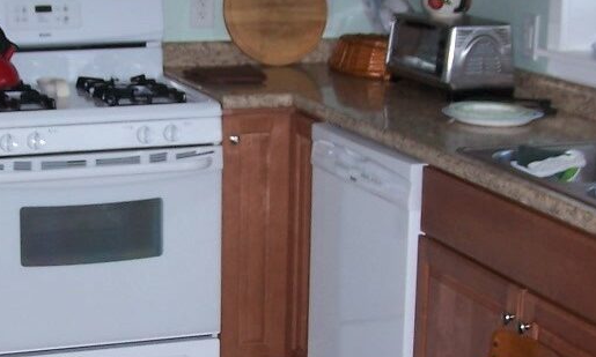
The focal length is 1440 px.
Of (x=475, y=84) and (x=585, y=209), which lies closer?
(x=585, y=209)

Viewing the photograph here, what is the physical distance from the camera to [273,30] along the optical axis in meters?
4.52

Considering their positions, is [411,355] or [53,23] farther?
[53,23]

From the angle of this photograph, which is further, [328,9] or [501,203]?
[328,9]

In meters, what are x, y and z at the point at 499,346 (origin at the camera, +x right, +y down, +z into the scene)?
(0.32, 0.27, 2.34)

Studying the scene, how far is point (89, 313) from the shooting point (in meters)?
3.83

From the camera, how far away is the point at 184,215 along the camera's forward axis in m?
3.89

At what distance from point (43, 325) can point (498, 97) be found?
137cm

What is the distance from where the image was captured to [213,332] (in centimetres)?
399

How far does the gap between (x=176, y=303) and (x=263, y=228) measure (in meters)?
0.34

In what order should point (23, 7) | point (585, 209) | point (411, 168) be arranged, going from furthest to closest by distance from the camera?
point (23, 7), point (411, 168), point (585, 209)

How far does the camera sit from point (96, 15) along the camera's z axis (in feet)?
14.0

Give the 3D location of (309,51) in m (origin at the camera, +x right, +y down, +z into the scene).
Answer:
(0.04, -0.40, 4.57)

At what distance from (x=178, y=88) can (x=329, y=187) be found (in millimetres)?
591

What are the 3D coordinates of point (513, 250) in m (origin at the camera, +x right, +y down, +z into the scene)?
(0.44, 0.15, 3.00)

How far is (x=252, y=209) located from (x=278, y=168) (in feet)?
0.45

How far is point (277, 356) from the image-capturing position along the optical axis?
4.18m

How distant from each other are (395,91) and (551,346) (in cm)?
138

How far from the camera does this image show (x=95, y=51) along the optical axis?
428cm

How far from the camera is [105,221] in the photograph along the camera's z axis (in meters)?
3.81

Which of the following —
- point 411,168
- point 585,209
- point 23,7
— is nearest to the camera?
point 585,209

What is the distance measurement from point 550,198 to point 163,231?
1.35 m

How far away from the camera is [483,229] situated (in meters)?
3.10
